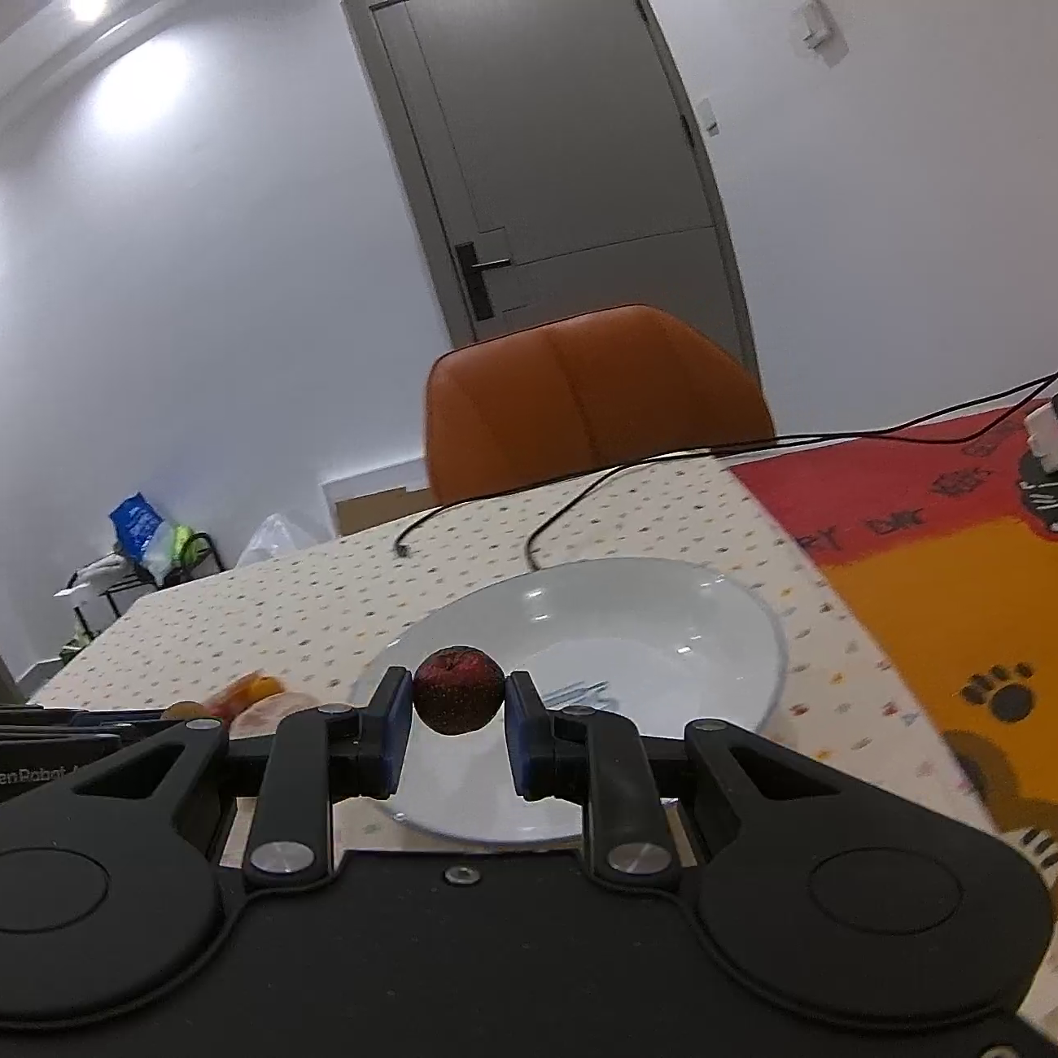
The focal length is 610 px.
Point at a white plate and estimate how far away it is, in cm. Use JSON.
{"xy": [655, 640], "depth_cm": 30.8}
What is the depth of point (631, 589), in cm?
33.4
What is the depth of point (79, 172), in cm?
154.8
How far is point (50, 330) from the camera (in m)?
1.769
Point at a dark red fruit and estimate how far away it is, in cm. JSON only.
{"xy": [456, 684], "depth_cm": 13.2}
